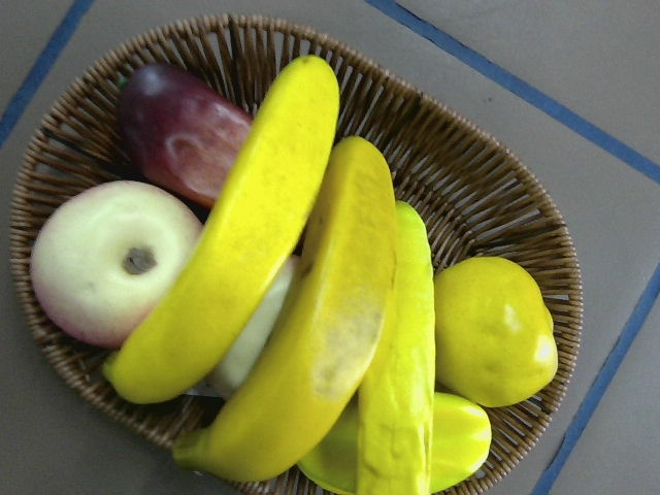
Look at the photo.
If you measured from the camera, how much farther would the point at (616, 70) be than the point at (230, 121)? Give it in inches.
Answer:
3.1 in
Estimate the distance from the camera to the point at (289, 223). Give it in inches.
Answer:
7.6 in
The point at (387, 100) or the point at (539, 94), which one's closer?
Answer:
the point at (387, 100)
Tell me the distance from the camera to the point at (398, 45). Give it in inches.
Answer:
11.8 in
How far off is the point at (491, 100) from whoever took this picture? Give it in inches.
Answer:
12.0 in
